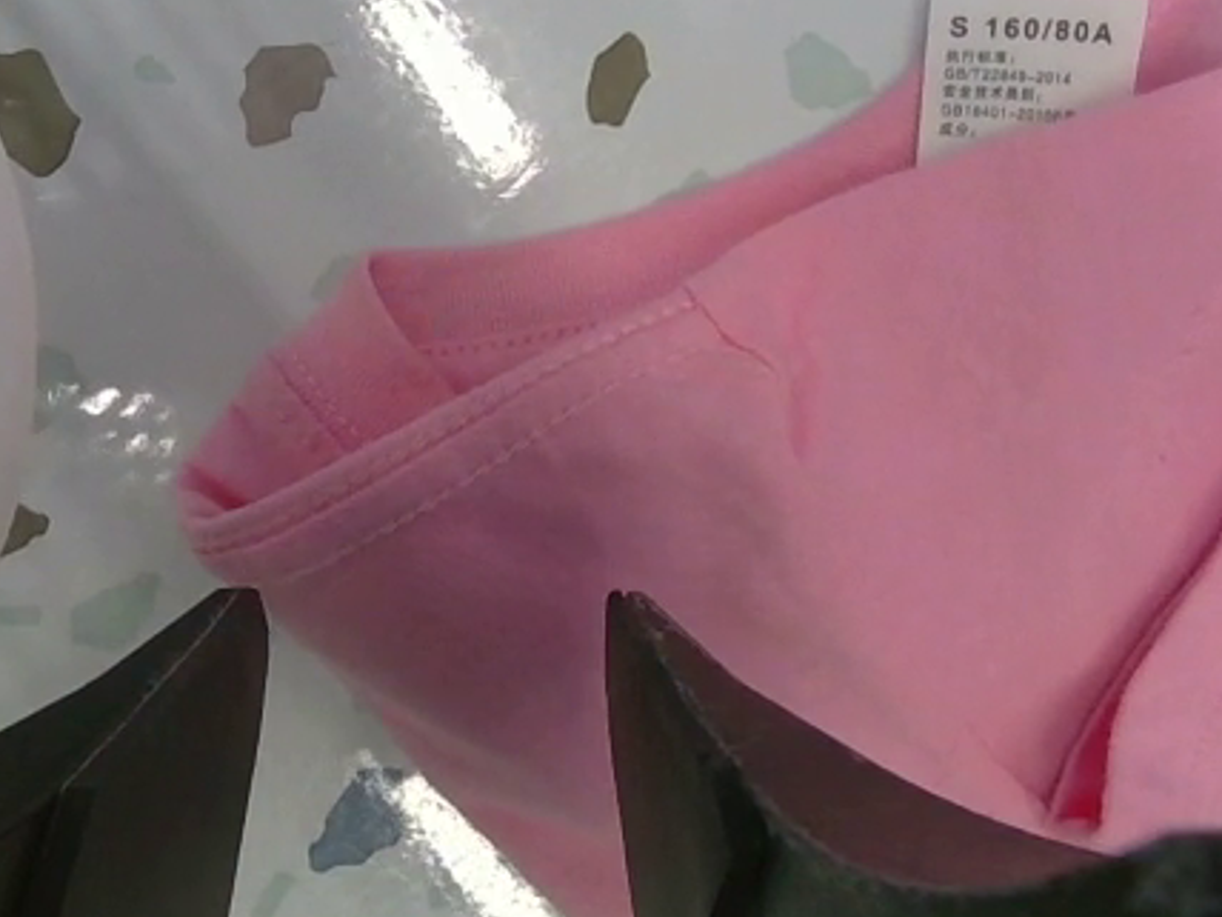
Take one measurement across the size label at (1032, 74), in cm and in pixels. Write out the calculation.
Real size ≈ 3.0 cm
Opposite edges: (926, 74), (1134, 74)
Size in the image = 1134 − 926 = 208 px
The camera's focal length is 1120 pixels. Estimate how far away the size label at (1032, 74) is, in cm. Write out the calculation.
Distance from the camera = focal length × real size / size in the image = 1120 × 3.0 / 208 = 16.2 cm
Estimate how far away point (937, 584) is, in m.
0.168
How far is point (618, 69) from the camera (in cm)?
16.8
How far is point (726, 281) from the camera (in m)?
0.159
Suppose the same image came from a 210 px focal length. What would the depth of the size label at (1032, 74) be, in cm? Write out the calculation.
Distance from the camera = focal length × real size / size in the image = 210 × 3.0 / 208 = 3.0 cm
